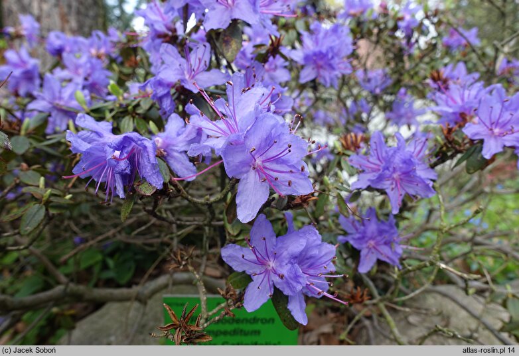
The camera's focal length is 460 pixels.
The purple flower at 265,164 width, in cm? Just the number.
3.2
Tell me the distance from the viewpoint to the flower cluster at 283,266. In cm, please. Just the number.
17.4
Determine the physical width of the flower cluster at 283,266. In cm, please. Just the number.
4.6
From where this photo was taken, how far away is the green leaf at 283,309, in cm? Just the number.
17.7
